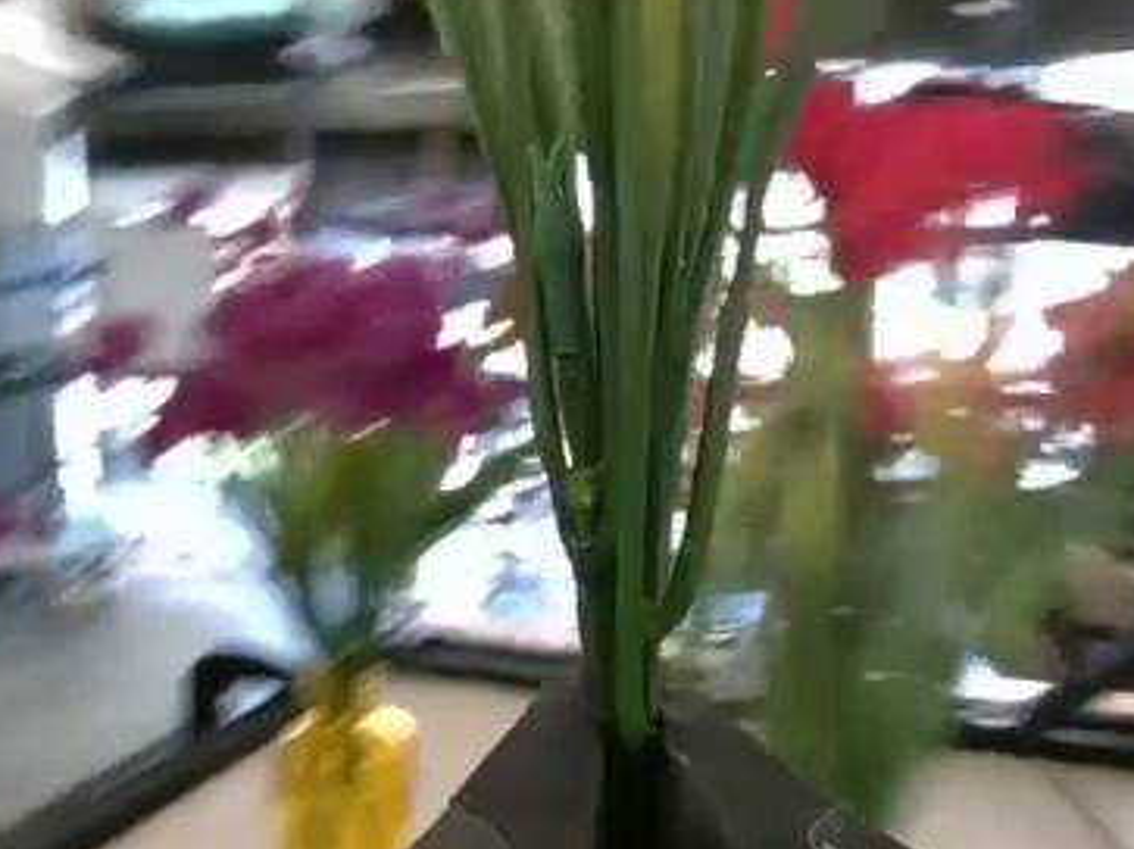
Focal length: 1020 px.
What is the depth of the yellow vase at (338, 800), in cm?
45.2
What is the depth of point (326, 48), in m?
3.402
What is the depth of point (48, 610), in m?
3.632
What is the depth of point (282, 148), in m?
3.506
